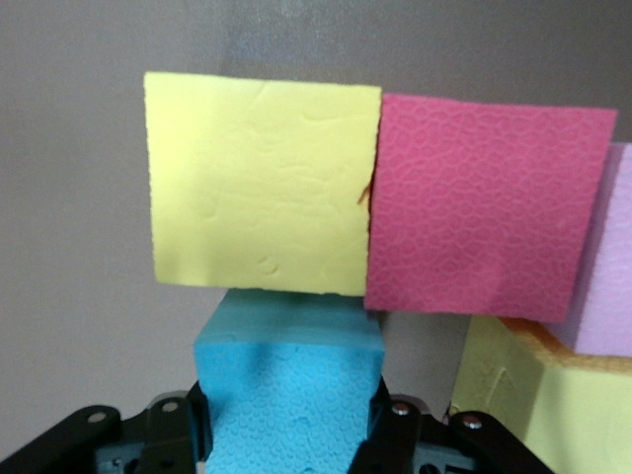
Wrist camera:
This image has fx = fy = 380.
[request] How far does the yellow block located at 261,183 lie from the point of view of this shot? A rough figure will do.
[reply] ~0.10 metres
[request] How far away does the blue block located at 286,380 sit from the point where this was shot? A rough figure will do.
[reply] ~0.11 metres
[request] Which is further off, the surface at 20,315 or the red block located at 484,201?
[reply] The surface at 20,315
